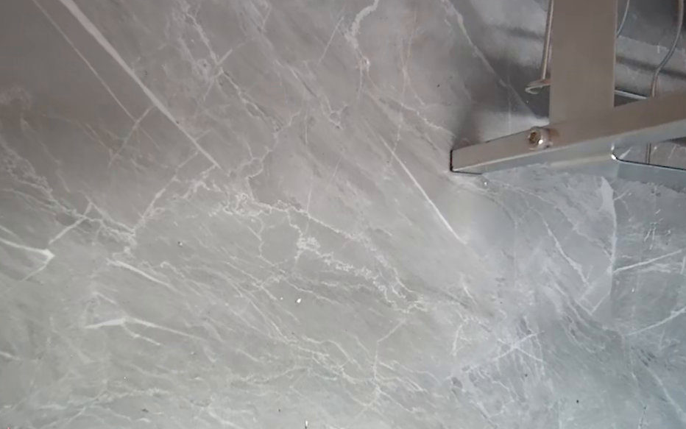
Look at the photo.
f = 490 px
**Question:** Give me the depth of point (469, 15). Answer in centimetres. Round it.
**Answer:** 26 centimetres

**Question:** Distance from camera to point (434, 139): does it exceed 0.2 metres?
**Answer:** Yes

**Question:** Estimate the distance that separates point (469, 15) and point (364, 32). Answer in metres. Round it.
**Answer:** 0.06 metres

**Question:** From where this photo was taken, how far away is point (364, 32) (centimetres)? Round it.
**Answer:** 23 centimetres

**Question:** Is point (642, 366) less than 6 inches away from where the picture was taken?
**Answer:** No

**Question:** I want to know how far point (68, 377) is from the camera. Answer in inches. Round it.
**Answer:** 7 inches

